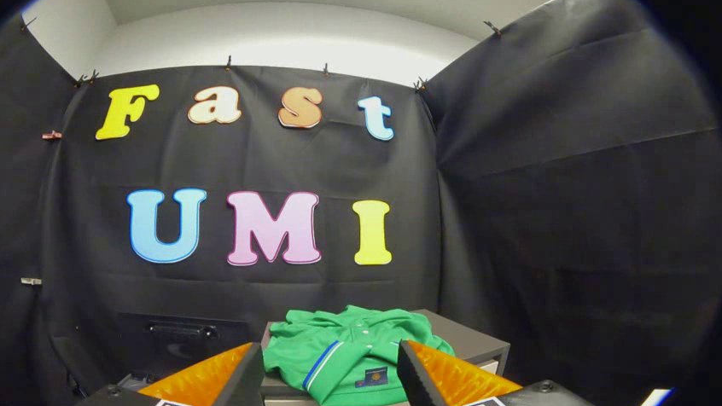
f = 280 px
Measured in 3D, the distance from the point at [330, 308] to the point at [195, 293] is 52 centimetres.
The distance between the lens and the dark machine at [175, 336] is 46 centimetres.
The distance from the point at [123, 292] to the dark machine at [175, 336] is 50 centimetres.
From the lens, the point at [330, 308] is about 100 centimetres away.
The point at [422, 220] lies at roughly 124 centimetres from the camera.
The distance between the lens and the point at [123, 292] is 69 centimetres.
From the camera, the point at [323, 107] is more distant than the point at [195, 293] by 42 centimetres.
